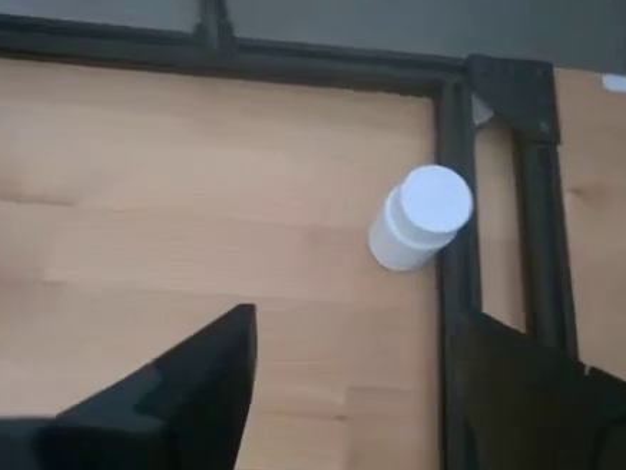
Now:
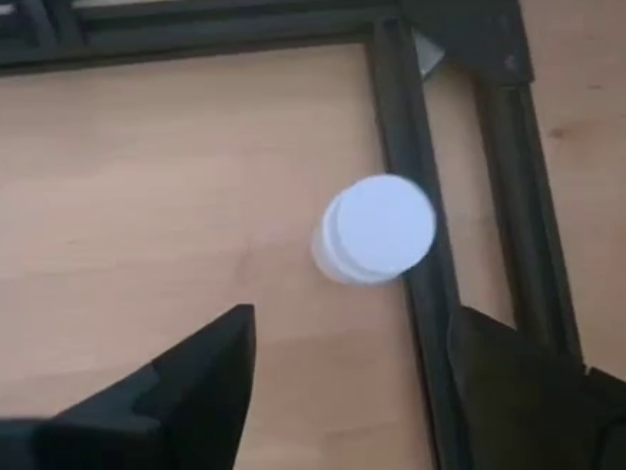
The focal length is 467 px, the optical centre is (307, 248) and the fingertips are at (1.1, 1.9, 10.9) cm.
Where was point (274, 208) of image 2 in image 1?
[344, 202]
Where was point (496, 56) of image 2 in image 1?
[533, 120]
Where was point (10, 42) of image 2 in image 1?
[180, 48]
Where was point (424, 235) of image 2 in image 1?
[463, 211]
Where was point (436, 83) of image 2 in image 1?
[484, 133]
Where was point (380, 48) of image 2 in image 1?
[446, 100]
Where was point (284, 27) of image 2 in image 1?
[377, 75]
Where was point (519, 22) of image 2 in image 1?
[554, 99]
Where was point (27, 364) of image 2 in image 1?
[135, 275]
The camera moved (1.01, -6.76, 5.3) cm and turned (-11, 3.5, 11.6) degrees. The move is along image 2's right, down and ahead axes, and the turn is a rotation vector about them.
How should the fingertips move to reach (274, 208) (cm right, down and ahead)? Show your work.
In image 1: (344, 202)
Lens distortion: small
Without the rotation = (344, 202) rotated by (11, -3.5, -11.6) degrees = (297, 105)
Parallax in y = 105 - 208 = -103 px
Pixels from centre = 105 - 248 = -143 px
Depth = (focal length * move down - pixels from centre * move ahead) / parallax = (467 * (-6.76) - (-143) * 5.3) / (-103) = (-3156.92 - (-757.9)) / (-103) = -2399.02 / (-103) = 23.3 cm
Right of the camera = (x - centre x) * depth / focal length = (274 - 307) * 23.3 / 467 = -1.6 cm
Down from the camera = (y - centre y) * depth / focal length = (208 - 248) * 23.3 / 467 = -2.0 cm
From the fingertips = (right, down, depth) - fingertips = (-1.6, -2.0, 23.3) - (1.1, 1.9, 10.9) = (-2.7, -3.9, 12.4) cm
Between the fingers? no
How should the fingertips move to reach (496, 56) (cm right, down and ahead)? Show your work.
In image 1: (533, 120)
Lens distortion: small
Without the rotation = (533, 120) rotated by (11, -3.5, -11.6) degrees = (475, -22)
Parallax in y = -22 - 56 = -78 px
Pixels from centre = -22 - 248 = -270 px
Depth = (focal length * move down - pixels from centre * move ahead) / parallax = (467 * (-6.76) - (-270) * 5.3) / (-78) = (-3156.92 - (-1431)) / (-78) = -1725.92 / (-78) = 22.1 cm
Right of the camera = (x - centre x) * depth / focal length = (496 - 307) * 22.1 / 467 = 8.9 cm
Down from the camera = (y - centre y) * depth / focal length = (56 - 248) * 22.1 / 467 = -9.1 cm
From the fingertips = (right, down, depth) - fingertips = (8.9, -9.1, 22.1) - (1.1, 1.9, 10.9) = (7.8, -11.0, 11.2) cm
Between the fingers? no
